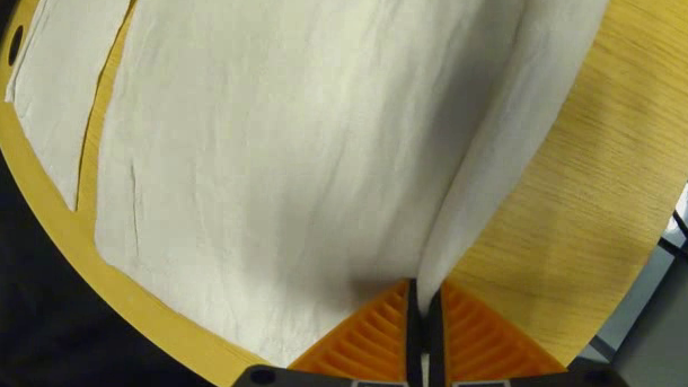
hey which is further back, point (210,265) or point (402,14)
Tell me briefly.
Point (210,265), I'd say.
Pick the farther one: point (282,54) or point (501,41). Answer in a sentence.
Point (282,54) is farther.
Quick one: depth of point (397,156)? Round it. Tell me briefly.
13 cm from the camera.
Length of the straight line joining point (501,41) and point (282,54)? Round it. Tell me briefly.
Straight line: 9 cm.
Taking depth into account, what's the distance between point (402,14) and point (589,126)? Round it. Tell me briefly.
Just about 8 cm.
Does the gap between the lens and point (302,116) exceed 8 cm?
yes
Point (589,126) — depth? Round it. Answer in a sentence.
It's about 10 cm away.
Determine the distance from point (397,156) to point (210,265). Round it. Answer in a sentence.
It's about 11 cm.
